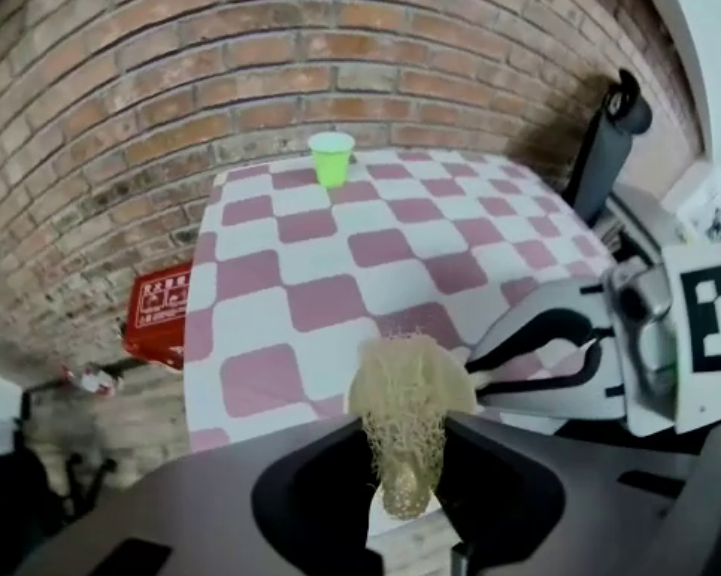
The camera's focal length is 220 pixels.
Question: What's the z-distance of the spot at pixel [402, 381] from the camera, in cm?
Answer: 8.2 cm

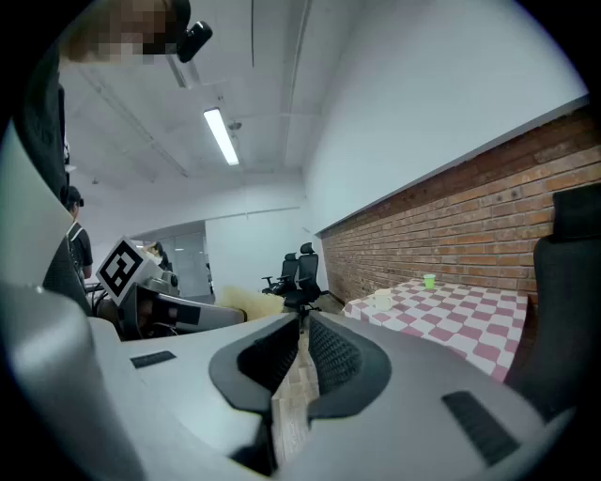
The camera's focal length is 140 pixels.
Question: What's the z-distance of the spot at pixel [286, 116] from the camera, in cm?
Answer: 184.4 cm

